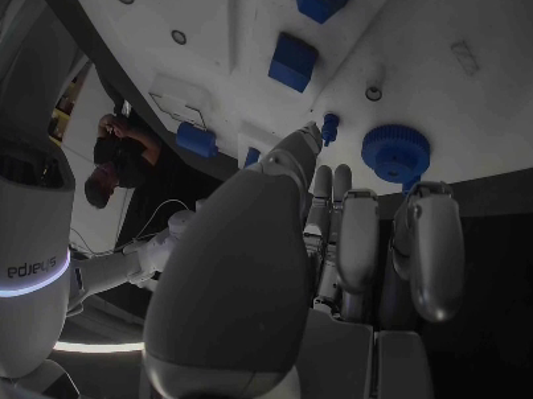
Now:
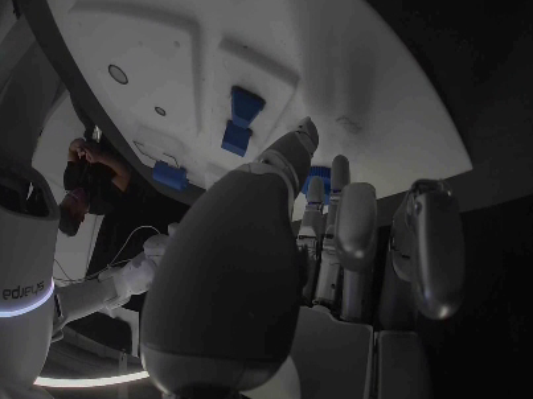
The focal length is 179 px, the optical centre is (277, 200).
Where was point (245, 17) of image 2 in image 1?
out of view
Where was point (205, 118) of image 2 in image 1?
[243, 41]
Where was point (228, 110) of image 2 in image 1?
[285, 7]
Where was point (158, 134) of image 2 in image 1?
[179, 82]
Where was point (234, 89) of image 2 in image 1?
out of view
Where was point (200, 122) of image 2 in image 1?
[235, 50]
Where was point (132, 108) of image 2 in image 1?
[145, 44]
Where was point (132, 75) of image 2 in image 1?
out of view
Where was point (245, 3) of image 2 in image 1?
out of view
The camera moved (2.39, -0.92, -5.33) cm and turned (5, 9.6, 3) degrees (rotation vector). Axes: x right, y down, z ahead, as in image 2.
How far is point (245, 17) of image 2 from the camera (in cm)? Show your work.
Same point in image 1: out of view, so can't triangulate
Depth ≈ 6.8 cm
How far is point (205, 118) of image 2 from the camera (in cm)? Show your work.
Same point in image 1: (243, 41)
Lens distortion: too large to triangulate
Depth ≈ 14.8 cm
